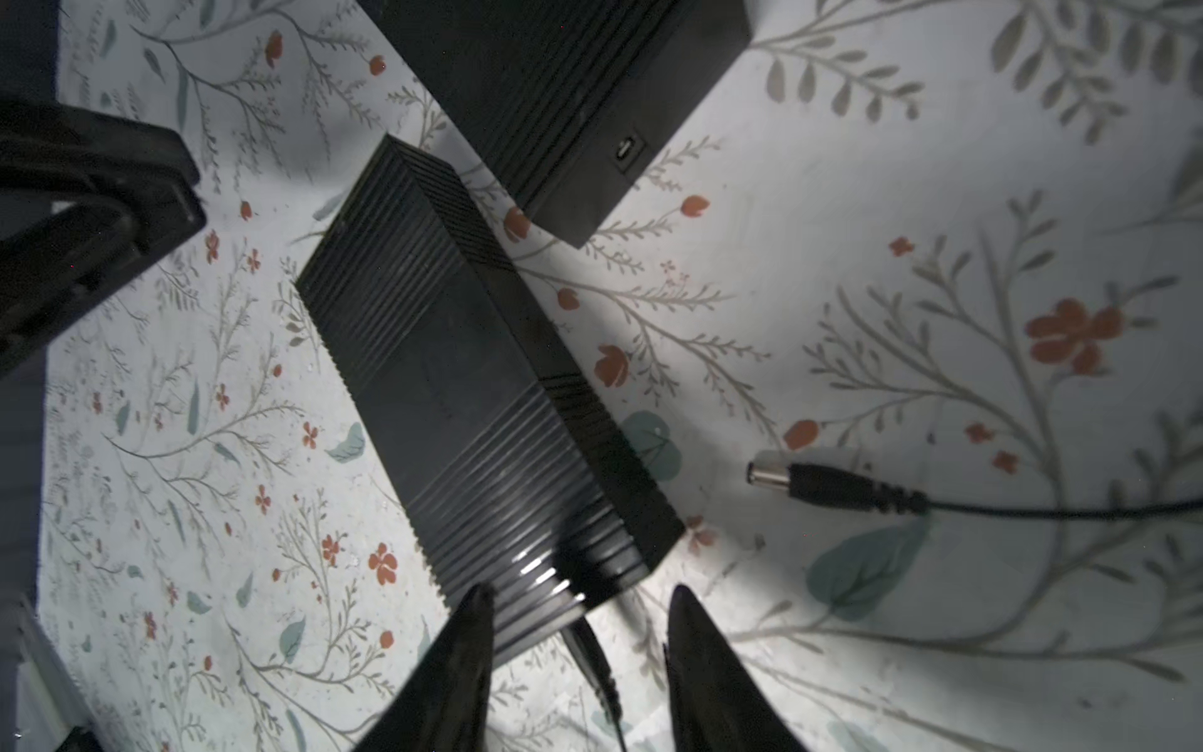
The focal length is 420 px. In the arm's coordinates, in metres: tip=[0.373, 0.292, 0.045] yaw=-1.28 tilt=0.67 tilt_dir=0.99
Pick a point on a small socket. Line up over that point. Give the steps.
Small socket: at (628, 149)
Where the gripper would land: (589, 592)
Gap right in the picture: about 0.007 m
Gap up in the picture: about 0.103 m
Picture right, in the arm's axes = (cos(yaw), sin(yaw)) = (cos(-1.28), sin(-1.28)) = (0.287, -0.958)
Picture up, in the arm's axes = (-sin(yaw), cos(yaw)) = (0.958, 0.287)
Move = gap right * picture right + gap up * picture up = 0.007 * (0.287, -0.958) + 0.103 * (0.958, 0.287) = (0.101, 0.023) m
Goal = tip + move = (0.373, 0.292) + (0.101, 0.023) = (0.474, 0.315) m
Length of the move = sqrt(0.101^2 + 0.023^2) = 0.104 m
Already lined up (within 0.02 m)? 0.104 >= 0.02, so no
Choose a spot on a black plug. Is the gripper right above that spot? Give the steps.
Black plug: at (589, 647)
Where the gripper would land: (589, 592)
Gap right in the picture: about -0.011 m
Gap up in the picture: about -0.027 m
Picture right, in the arm's axes = (cos(yaw), sin(yaw)) = (cos(-1.28), sin(-1.28)) = (0.287, -0.958)
Picture up, in the arm's axes = (-sin(yaw), cos(yaw)) = (0.958, 0.287)
Move = gap right * picture right + gap up * picture up = -0.011 * (0.287, -0.958) + (-0.027) * (0.958, 0.287) = (-0.029, 0.003) m
Goal = tip + move = (0.373, 0.292) + (-0.029, 0.003) = (0.344, 0.295) m
Length of the move = sqrt((-0.029)^2 + 0.003^2) = 0.029 m
Lined up (within 0.02 m)? 0.029 >= 0.02, so no
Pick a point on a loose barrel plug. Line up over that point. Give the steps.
Loose barrel plug: at (819, 484)
Where the gripper would land: (589, 592)
Gap right in the picture: about 0.049 m
Gap up in the picture: about 0.025 m
Picture right, in the arm's axes = (cos(yaw), sin(yaw)) = (cos(-1.28), sin(-1.28)) = (0.287, -0.958)
Picture up, in the arm's axes = (-sin(yaw), cos(yaw)) = (0.958, 0.287)
Move = gap right * picture right + gap up * picture up = 0.049 * (0.287, -0.958) + 0.025 * (0.958, 0.287) = (0.038, -0.040) m
Goal = tip + move = (0.373, 0.292) + (0.038, -0.040) = (0.411, 0.252) m
Length of the move = sqrt(0.038^2 + (-0.040)^2) = 0.055 m
Already lined up (within 0.02 m)? 0.055 >= 0.02, so no
